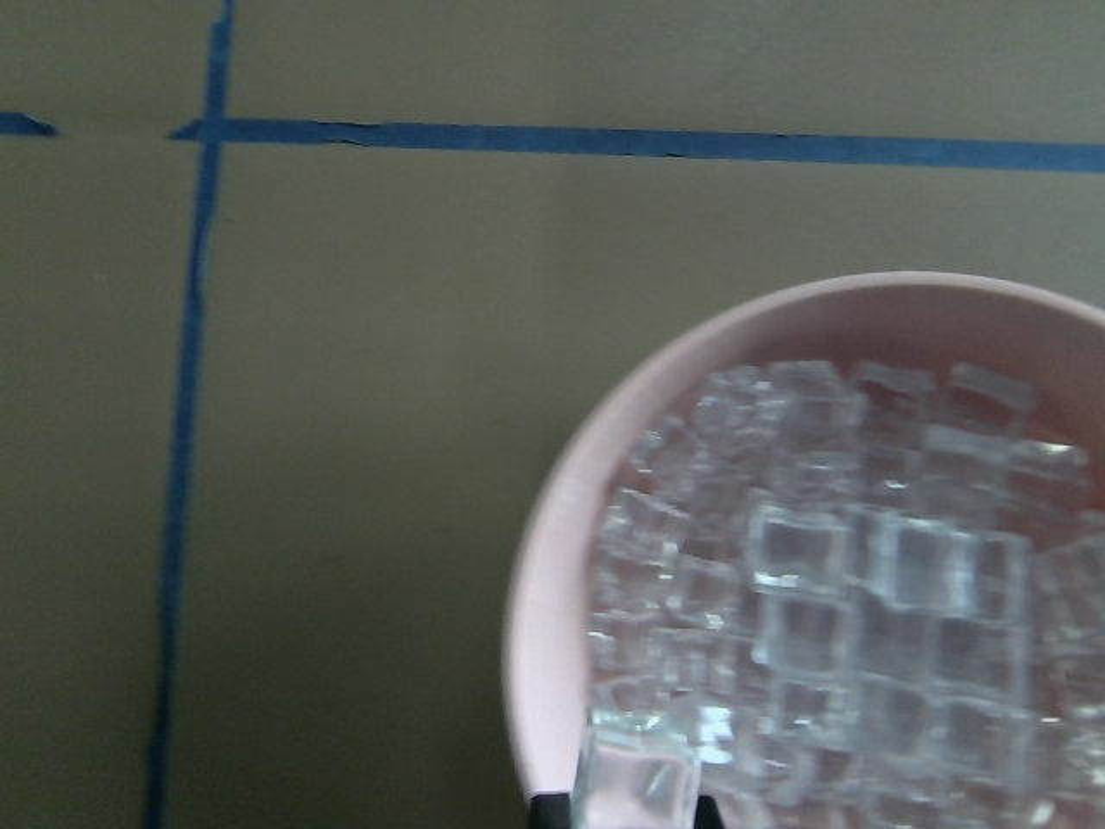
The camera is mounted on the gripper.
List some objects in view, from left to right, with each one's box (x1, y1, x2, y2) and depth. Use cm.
- blue tape: [0, 112, 59, 136], 35.2 cm
- blue tape: [143, 0, 235, 829], 33.8 cm
- blue tape: [219, 119, 1105, 173], 29.3 cm
- pink bowl: [502, 271, 1105, 796], 20.5 cm

